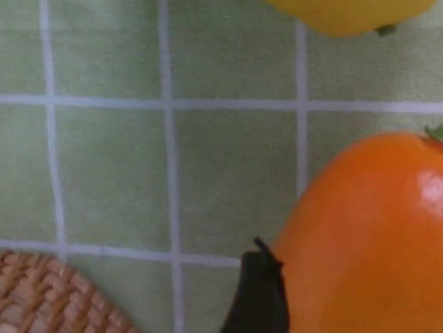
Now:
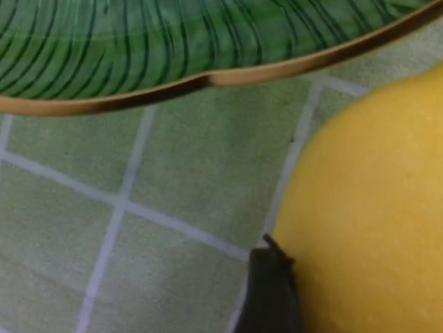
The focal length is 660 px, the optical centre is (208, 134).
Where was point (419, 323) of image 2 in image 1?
out of view
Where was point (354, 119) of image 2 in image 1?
out of view
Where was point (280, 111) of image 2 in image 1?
out of view
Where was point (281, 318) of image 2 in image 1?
on the gripper
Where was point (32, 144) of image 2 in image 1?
out of view
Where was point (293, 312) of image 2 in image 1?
on the gripper
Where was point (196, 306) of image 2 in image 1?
out of view
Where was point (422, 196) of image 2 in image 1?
out of view
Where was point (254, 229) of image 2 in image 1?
out of view
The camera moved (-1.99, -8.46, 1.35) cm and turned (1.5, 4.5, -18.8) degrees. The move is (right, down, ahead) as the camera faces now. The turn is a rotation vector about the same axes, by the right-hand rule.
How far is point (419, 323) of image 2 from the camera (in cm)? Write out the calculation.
Match in image 1: out of view, so can't triangulate
Depth ≈ 8.7 cm
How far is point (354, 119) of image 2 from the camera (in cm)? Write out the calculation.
Match in image 1: out of view, so can't triangulate
Depth ≈ 10.6 cm
